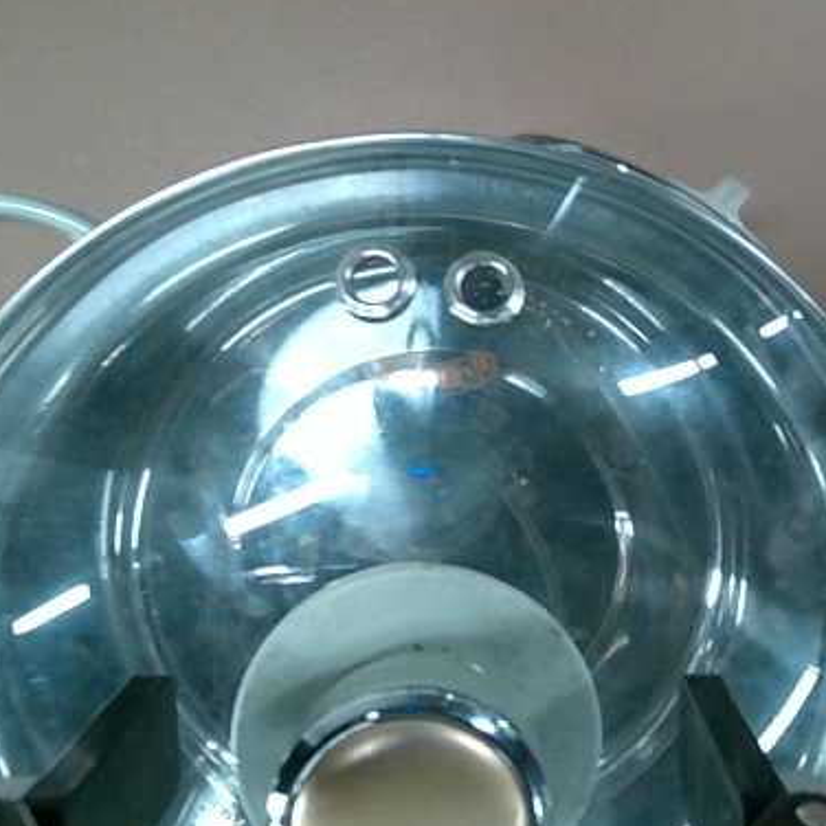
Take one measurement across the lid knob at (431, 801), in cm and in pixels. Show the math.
Actual size ≈ 3.5 cm
Opposite edges: (293, 801), (528, 801)
Size in the image = 528 − 293 = 235 px
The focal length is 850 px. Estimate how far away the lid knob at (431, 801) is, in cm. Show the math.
Distance = focal length × actual size / size in the image = 850 × 3.5 / 235 = 12.7 cm
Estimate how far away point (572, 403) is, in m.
0.18
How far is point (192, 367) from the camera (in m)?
0.18
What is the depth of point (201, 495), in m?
0.18
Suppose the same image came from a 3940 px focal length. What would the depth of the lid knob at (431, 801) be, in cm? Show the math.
Distance = focal length × actual size / size in the image = 3940 × 3.5 / 235 = 58.7 cm
